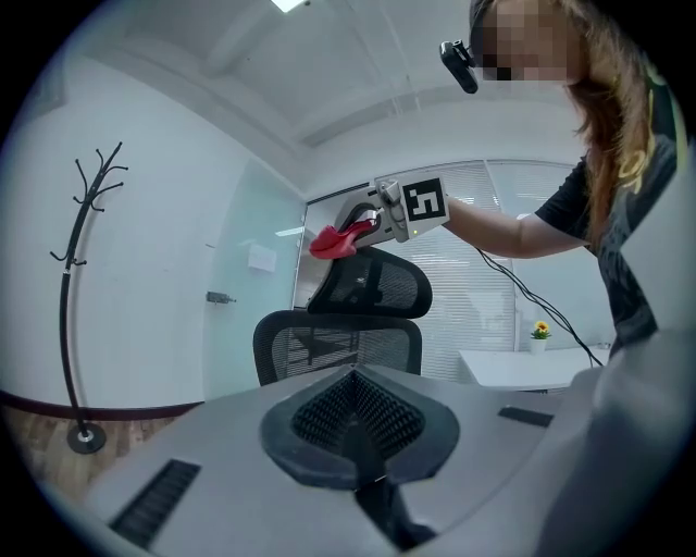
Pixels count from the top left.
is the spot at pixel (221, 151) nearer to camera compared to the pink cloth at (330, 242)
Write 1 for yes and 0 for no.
0

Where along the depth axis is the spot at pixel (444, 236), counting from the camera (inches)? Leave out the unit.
45.1

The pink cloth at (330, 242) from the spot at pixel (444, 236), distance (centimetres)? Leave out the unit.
119.4

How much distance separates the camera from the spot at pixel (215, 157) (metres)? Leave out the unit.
0.992

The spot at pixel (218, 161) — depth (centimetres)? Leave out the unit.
101.7

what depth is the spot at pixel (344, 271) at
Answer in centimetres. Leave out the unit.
31.3

